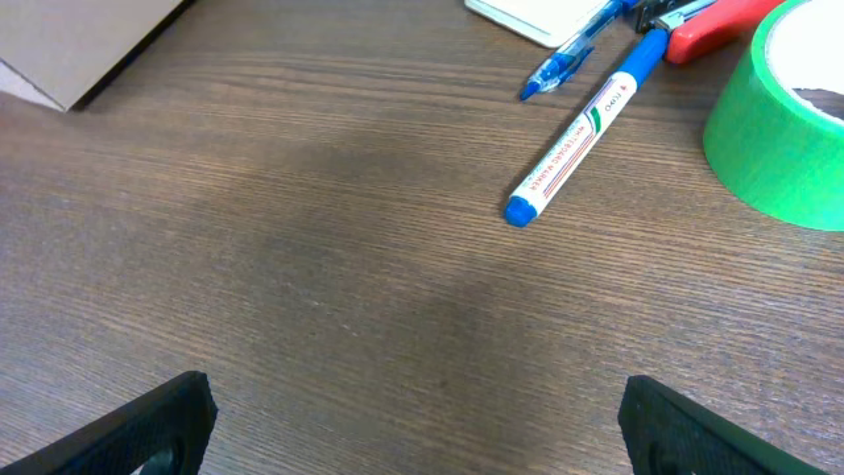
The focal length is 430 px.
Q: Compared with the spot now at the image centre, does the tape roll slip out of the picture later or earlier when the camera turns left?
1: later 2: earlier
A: 2
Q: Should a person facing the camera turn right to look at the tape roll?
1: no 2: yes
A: 1
